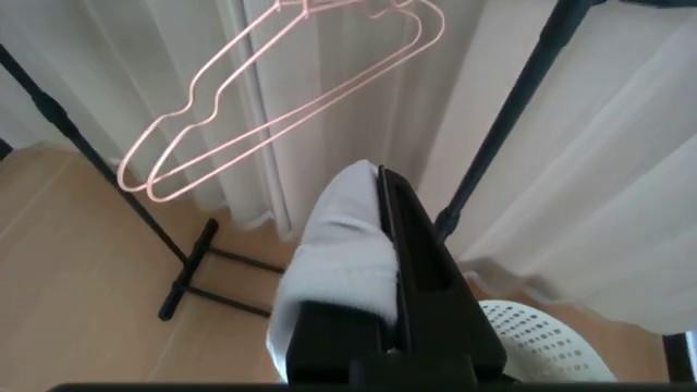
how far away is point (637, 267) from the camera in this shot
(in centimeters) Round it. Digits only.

98

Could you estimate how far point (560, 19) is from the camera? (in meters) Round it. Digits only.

0.27

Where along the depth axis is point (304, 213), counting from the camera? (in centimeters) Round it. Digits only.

125

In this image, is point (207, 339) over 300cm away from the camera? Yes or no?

no

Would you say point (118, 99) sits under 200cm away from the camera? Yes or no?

yes

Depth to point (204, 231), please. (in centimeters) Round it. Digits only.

141

